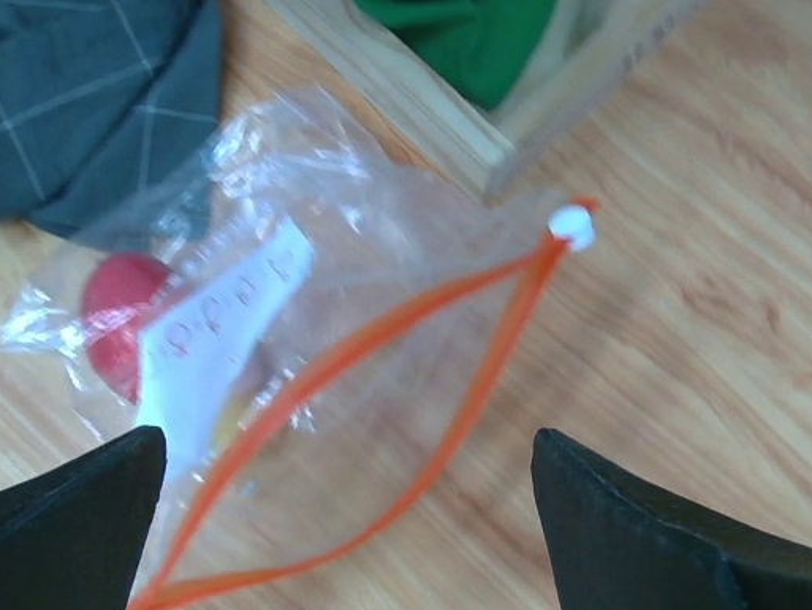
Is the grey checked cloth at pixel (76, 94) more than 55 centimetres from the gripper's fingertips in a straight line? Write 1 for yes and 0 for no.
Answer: 0
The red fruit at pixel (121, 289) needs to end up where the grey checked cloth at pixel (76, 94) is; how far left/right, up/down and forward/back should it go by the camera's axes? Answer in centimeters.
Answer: Left: 4.8 centimetres, up: 12.1 centimetres, forward: 5.2 centimetres
